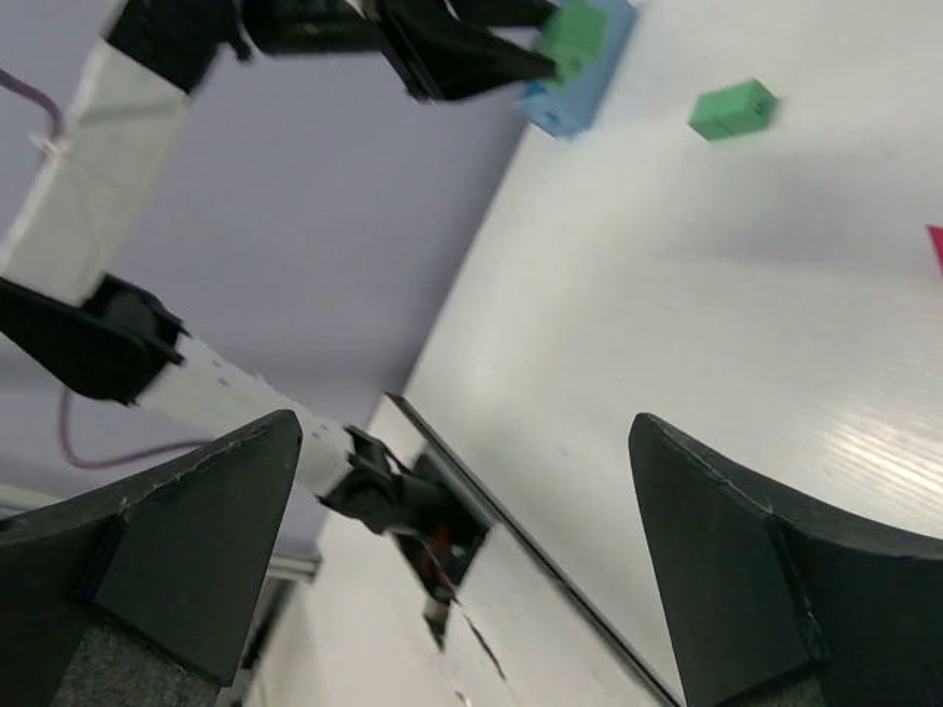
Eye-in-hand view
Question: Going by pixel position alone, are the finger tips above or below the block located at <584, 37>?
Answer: below

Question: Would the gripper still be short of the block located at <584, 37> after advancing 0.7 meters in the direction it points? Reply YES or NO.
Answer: NO

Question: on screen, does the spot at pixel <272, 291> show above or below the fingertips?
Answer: above

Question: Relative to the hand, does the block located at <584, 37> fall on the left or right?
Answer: right

